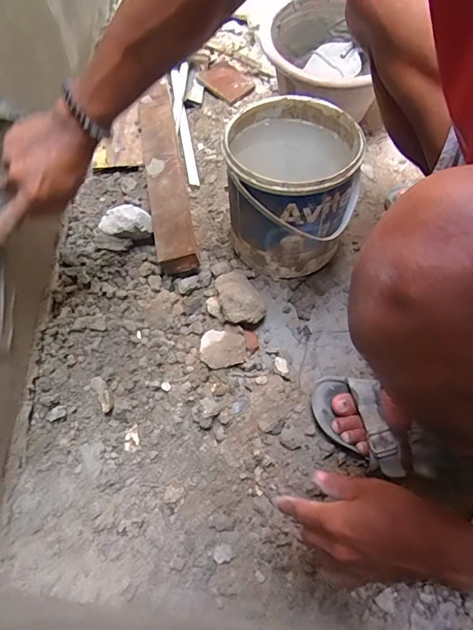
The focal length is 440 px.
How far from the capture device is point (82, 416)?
58.6cm

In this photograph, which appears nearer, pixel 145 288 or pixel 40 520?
pixel 40 520

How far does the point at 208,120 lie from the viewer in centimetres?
84.7

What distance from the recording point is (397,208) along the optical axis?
0.237 m

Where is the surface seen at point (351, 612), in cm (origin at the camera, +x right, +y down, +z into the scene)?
(12.5, 32.4, 47.8)

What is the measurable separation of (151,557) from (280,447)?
196 millimetres

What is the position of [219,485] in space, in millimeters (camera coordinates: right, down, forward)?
(-21, 210, 541)

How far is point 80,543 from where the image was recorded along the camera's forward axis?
0.503 m

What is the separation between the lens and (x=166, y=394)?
23.13 inches

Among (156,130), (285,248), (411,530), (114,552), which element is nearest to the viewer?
(411,530)

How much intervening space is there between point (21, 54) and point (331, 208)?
0.446 m

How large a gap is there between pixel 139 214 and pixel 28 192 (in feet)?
0.751

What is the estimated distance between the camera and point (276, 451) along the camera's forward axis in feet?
1.813

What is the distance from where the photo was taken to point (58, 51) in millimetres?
676

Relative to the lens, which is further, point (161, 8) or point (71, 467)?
point (71, 467)

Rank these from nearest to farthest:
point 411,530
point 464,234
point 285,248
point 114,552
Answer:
1. point 464,234
2. point 411,530
3. point 114,552
4. point 285,248

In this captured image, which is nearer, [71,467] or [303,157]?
[71,467]

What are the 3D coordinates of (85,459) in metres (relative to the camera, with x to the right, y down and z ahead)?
(-0.193, 0.184, 0.560)

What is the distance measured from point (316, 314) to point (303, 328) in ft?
0.109

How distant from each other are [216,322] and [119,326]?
140 millimetres

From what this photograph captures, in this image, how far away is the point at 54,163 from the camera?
45.6 cm

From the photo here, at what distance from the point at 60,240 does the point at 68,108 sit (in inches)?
11.67

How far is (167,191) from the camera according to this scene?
691mm
